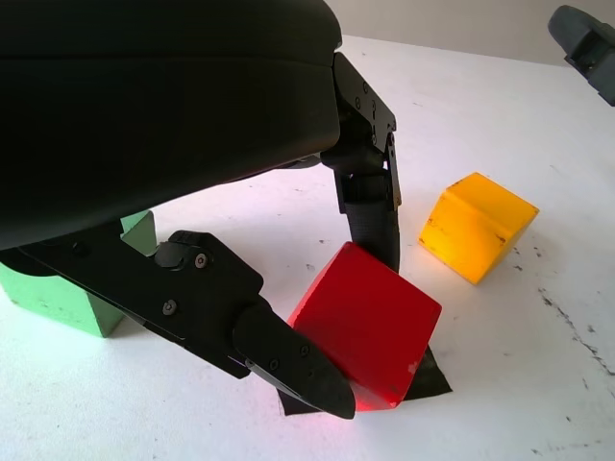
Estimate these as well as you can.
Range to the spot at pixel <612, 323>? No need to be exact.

25 centimetres

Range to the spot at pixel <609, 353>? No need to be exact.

23 centimetres

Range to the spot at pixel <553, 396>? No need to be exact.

20 centimetres

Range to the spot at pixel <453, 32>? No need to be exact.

57 centimetres

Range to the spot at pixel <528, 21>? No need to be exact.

57 centimetres

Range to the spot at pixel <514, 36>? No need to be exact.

59 centimetres

